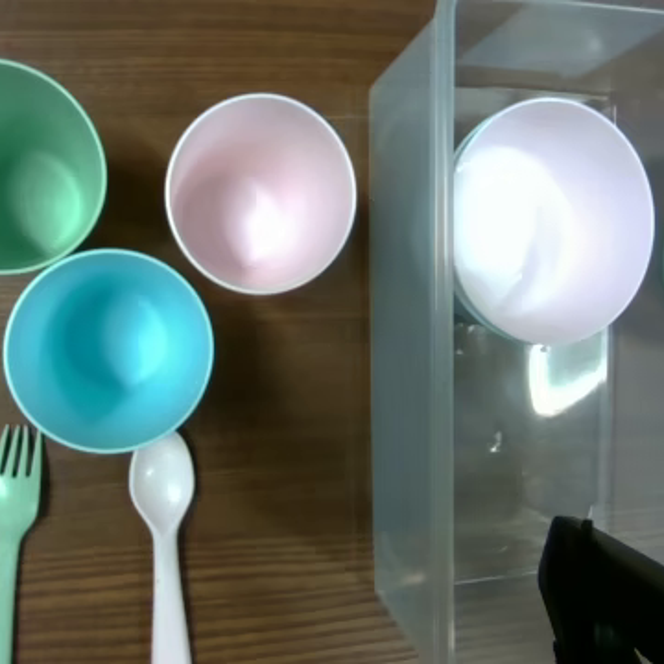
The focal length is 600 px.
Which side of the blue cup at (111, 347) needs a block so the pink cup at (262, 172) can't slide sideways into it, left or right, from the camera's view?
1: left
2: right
2
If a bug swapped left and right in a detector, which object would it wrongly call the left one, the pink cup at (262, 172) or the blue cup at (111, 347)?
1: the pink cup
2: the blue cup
1
